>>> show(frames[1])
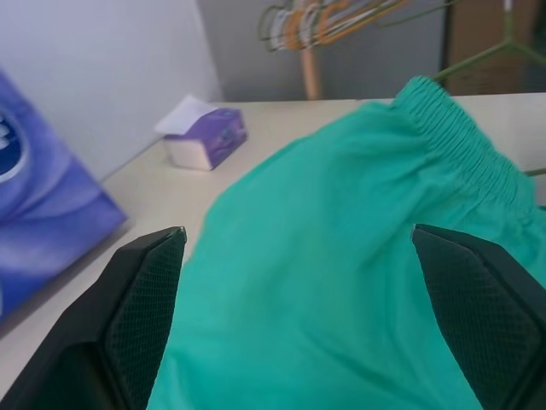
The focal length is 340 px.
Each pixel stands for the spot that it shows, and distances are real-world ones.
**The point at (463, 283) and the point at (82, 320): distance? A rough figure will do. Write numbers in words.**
Three inches.

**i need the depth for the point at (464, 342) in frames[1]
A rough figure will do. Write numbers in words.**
Three inches.

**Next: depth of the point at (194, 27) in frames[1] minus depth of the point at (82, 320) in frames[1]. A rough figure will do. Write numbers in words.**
Twenty-eight inches.

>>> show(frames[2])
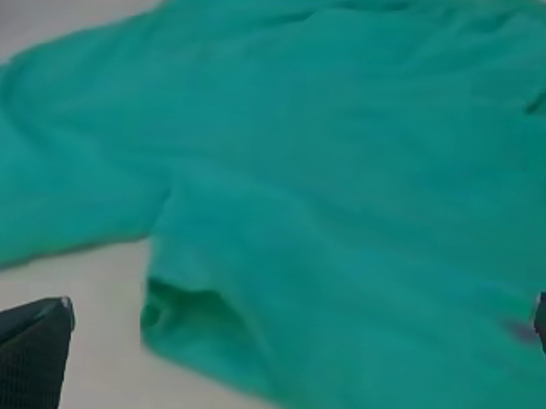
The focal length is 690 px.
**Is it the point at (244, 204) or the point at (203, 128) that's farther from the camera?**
The point at (203, 128).

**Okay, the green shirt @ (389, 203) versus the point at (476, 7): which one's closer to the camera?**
The green shirt @ (389, 203).

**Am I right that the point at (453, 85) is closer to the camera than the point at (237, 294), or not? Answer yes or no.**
No.

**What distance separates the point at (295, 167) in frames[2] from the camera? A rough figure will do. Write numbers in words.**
Thirteen inches.

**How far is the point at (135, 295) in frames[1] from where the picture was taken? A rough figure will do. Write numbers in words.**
Three inches.

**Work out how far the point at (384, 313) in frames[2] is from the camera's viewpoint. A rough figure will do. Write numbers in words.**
Nine inches.

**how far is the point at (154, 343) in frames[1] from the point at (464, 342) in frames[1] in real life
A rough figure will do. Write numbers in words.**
Three inches.

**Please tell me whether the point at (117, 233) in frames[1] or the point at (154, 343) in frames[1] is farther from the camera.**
The point at (117, 233) in frames[1].

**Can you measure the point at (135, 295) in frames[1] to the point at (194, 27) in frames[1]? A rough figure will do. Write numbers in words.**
Thirty-three inches.

